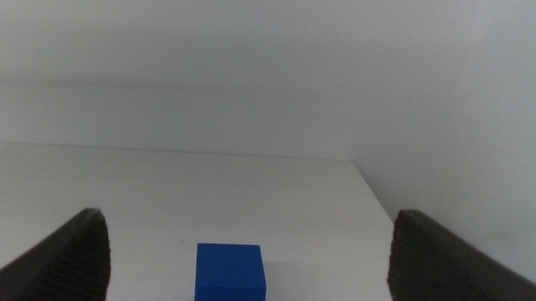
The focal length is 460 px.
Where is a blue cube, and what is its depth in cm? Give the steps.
Pixel: (229, 263)
Edges: (197, 272), (263, 272)
Apparent size = 263 - 197 = 66 px
Physical size: about 4.9 cm
Distance = focal length * physical size / apparent size = 460 * 4.9 / 66 = 34.2 cm
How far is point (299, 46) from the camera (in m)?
0.634
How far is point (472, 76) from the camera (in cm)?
63.0
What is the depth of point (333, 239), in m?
0.479
